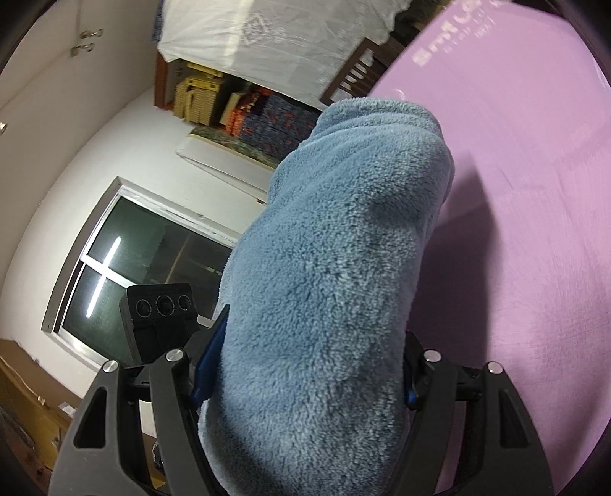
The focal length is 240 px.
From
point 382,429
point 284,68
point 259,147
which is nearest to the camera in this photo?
point 382,429

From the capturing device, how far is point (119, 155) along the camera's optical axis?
47.53 inches

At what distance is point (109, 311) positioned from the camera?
106.1 cm

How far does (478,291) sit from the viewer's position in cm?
12.2

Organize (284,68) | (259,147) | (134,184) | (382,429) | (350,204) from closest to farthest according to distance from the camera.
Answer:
(382,429) → (350,204) → (284,68) → (134,184) → (259,147)

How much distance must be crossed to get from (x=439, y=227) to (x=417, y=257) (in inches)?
4.53

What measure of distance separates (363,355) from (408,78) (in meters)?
0.490

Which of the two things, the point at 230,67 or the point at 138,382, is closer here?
the point at 138,382

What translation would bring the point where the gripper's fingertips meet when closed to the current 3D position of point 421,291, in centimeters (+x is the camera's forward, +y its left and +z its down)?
(4.3, -9.6, -0.3)

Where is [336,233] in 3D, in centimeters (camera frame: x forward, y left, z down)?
(8.7, -1.3, -0.6)

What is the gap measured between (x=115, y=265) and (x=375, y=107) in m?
1.614

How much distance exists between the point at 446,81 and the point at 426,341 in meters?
0.339

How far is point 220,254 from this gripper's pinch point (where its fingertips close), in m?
1.449

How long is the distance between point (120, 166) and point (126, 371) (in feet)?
5.792

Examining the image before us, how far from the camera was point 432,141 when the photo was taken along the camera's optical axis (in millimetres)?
97

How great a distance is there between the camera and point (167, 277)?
1294mm

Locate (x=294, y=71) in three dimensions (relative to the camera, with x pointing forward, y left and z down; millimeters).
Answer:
(883, 35, -858)

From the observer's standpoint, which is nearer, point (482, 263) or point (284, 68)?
point (482, 263)

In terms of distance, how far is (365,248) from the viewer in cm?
8.4

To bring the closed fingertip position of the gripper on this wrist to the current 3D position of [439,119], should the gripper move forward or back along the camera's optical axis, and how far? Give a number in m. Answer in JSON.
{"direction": "forward", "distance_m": 0.092}

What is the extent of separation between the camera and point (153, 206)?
1.324m

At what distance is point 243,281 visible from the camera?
0.327ft

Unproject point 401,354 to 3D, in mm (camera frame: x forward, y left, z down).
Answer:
(75, -37, 38)

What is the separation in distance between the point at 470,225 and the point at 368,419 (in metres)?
0.156

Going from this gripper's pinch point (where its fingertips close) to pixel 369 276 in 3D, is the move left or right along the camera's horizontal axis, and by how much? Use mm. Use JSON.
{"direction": "right", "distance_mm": 22}

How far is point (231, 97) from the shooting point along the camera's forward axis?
1315 mm
